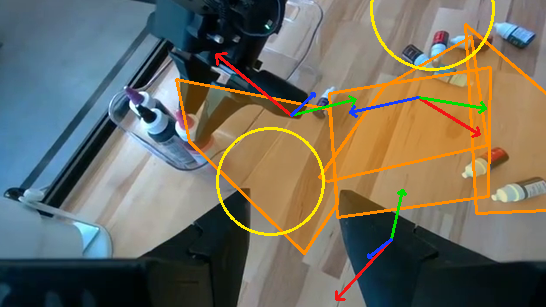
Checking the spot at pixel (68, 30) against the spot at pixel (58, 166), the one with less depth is the spot at pixel (58, 166).
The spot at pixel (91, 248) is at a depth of 14 in.
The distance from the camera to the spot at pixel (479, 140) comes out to 13 in.
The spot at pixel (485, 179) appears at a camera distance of 12 in.
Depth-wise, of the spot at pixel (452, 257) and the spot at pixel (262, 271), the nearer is the spot at pixel (452, 257).
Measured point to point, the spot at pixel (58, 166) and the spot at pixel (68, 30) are 49 in apart.
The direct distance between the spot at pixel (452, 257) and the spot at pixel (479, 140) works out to 13 in.
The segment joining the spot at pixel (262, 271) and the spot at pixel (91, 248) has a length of 9 in.
